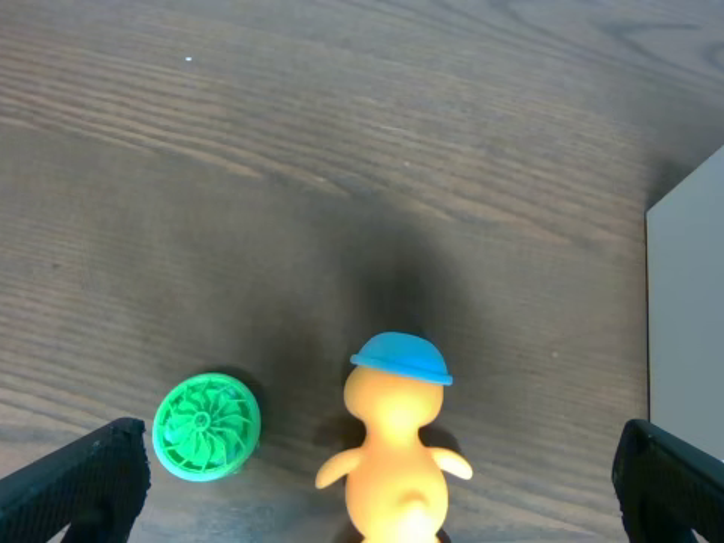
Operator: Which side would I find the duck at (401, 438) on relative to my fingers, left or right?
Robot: right
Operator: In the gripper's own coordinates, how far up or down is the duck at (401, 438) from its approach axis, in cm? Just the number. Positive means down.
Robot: 10.6
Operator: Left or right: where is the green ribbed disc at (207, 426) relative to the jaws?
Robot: left
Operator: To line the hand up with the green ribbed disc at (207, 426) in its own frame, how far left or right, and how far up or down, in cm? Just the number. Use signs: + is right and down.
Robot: (-8.2, 10.2)
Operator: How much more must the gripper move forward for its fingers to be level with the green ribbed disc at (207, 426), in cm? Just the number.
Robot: 11.2
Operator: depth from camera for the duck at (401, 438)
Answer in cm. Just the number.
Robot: 24.0
